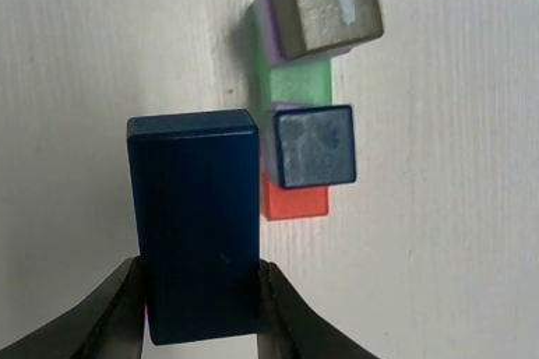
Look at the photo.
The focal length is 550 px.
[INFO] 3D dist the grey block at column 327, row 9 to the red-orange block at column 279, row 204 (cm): 9.6
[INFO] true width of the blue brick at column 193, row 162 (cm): 2.9
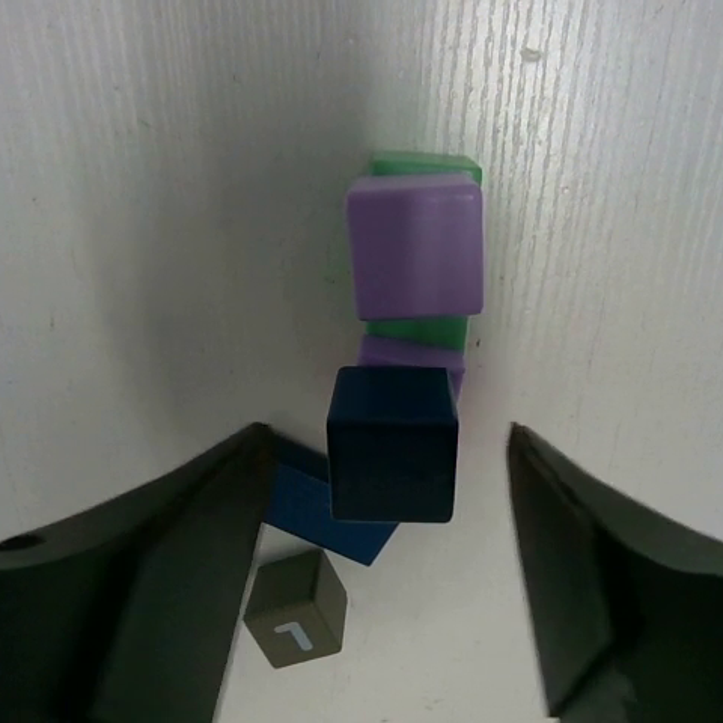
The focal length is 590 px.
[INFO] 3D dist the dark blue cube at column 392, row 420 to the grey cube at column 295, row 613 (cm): 12.1
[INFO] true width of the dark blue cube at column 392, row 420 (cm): 2.9
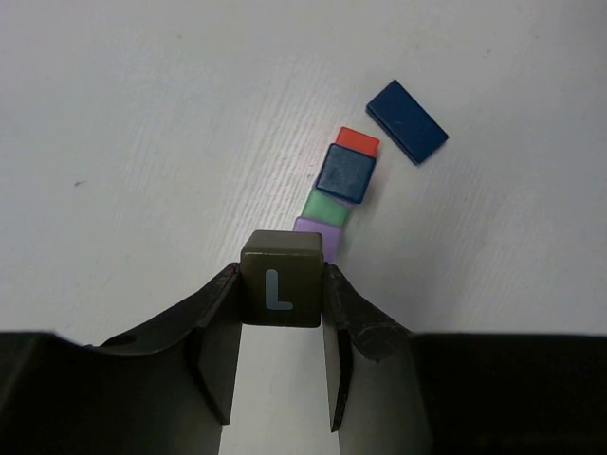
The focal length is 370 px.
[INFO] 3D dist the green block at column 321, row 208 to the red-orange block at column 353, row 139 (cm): 5.4
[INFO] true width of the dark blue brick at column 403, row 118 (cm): 3.1
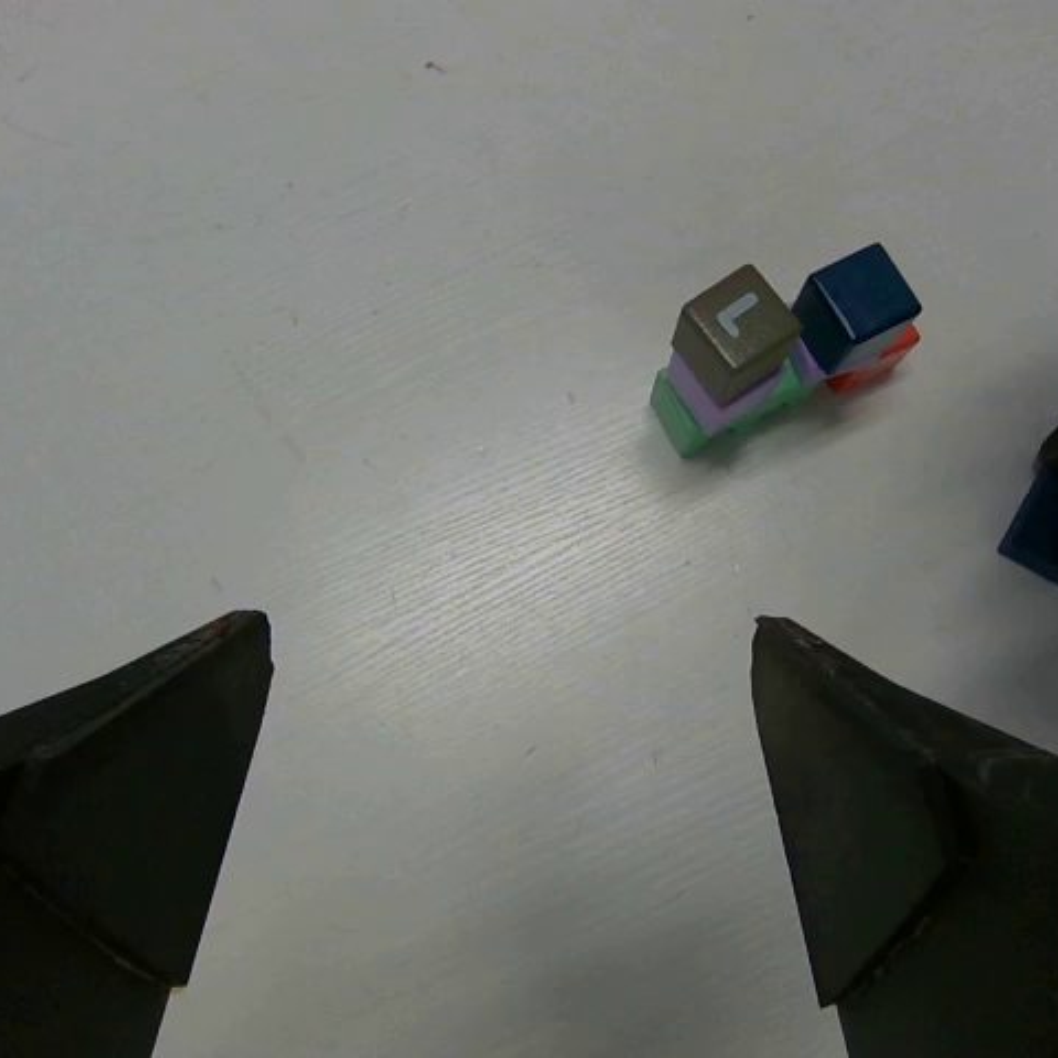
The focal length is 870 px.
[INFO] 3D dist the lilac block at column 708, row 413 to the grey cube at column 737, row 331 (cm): 4.1
